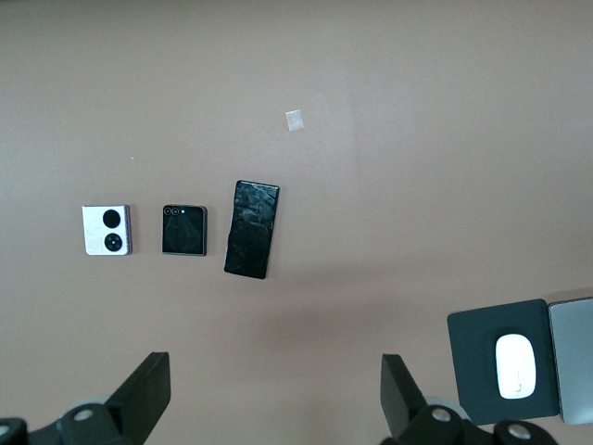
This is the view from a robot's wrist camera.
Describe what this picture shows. A plain beige surface holds a small white phone with two round black spots, a small black phone, a longer dark phone, a tiny pale square, and a white mouse on a dark pad beside a grey flat object, with two black gripper fingers at the bottom edge.
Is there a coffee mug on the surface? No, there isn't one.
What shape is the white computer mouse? It is a rounded, elongated oval.
Report the depth value at the tiny pale square seen at [294, 120]. No need to be exact. Say it as you would aloud. five hundred seventy-nine millimetres
